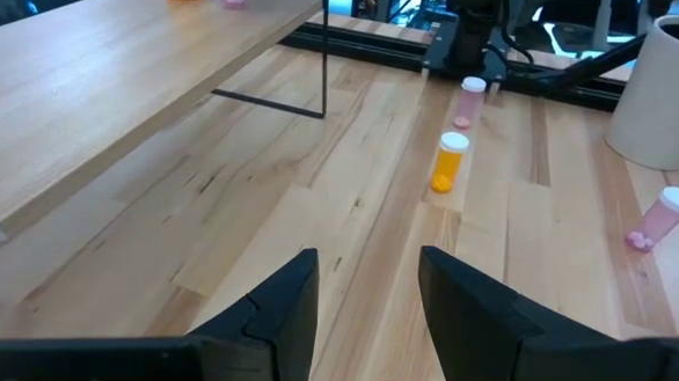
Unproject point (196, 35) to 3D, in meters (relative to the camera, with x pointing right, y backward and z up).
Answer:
(-0.117, -0.304, 0.126)

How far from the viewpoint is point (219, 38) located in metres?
0.30

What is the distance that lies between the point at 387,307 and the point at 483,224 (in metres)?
0.14

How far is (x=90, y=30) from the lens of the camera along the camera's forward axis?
11.81 inches

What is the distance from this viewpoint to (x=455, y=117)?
1.657 ft

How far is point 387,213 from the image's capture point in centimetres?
37.6

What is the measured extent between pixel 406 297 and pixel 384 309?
0.02 m

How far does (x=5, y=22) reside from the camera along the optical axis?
255.3 cm

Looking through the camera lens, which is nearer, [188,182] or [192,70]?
[192,70]

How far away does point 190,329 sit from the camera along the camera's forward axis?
10.78 inches

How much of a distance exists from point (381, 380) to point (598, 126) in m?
0.48

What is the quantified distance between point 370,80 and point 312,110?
129 millimetres

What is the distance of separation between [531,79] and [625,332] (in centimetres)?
39.8

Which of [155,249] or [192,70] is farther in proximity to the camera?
[155,249]

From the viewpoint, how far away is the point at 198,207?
36.6cm

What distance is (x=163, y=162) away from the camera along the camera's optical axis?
0.41 meters

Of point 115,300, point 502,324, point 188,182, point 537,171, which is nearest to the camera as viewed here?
point 502,324

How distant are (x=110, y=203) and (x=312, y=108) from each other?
0.27m

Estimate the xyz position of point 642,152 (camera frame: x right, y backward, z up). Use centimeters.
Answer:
(36.6, -45.5, 4.6)

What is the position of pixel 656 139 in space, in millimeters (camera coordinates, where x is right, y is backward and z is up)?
(369, -439, 59)

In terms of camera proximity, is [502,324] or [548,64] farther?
[548,64]

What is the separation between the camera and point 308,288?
8.3cm

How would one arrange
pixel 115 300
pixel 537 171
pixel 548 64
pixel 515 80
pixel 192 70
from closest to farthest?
pixel 192 70
pixel 115 300
pixel 537 171
pixel 515 80
pixel 548 64
